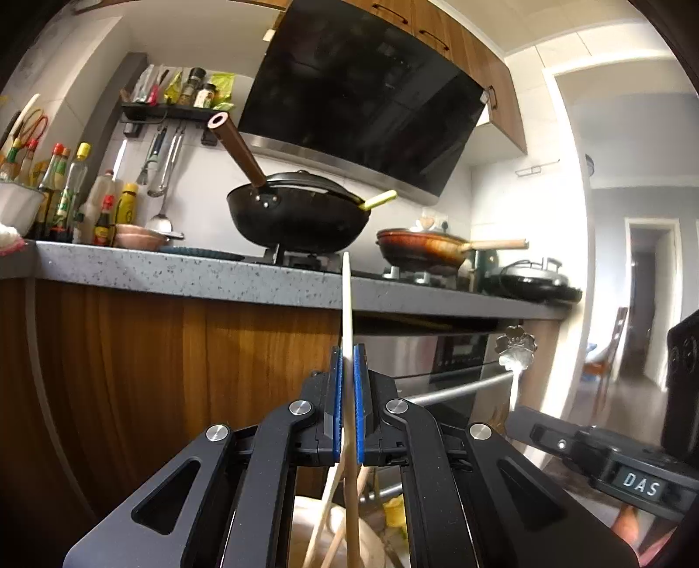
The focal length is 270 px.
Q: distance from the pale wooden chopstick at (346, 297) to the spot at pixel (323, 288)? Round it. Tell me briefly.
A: Looks like 0.18m.
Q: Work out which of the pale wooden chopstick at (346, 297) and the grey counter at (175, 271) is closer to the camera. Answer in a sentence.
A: Pretty sure it's the pale wooden chopstick.
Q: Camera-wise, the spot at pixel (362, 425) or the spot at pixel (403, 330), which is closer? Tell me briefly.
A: The spot at pixel (362, 425), it seems.
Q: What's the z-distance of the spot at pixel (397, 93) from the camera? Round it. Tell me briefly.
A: 0.78m or so.
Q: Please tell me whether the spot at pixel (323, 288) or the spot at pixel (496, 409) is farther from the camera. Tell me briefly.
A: The spot at pixel (496, 409), by depth.
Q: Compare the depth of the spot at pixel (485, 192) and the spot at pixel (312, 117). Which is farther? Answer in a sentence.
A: That would be the spot at pixel (485, 192).
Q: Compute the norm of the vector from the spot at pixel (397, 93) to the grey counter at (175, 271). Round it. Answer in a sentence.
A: I'd say 0.94m.
